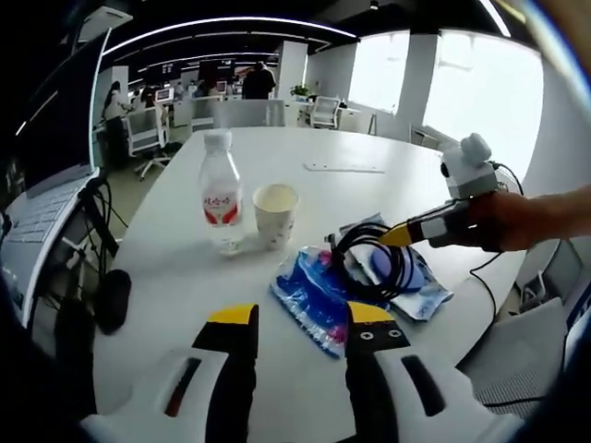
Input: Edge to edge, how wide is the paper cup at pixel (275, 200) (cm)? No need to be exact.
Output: about 5 cm
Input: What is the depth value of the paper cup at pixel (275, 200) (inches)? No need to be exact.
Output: about 12 in
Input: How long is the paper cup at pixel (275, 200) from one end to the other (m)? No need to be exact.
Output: about 0.09 m
